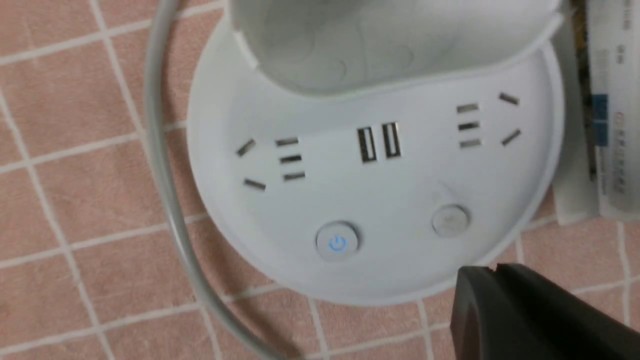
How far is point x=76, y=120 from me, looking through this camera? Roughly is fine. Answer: Around 183 millimetres.
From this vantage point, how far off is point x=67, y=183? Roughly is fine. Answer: Around 189 millimetres.
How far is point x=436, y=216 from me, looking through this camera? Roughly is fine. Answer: Around 170 millimetres.
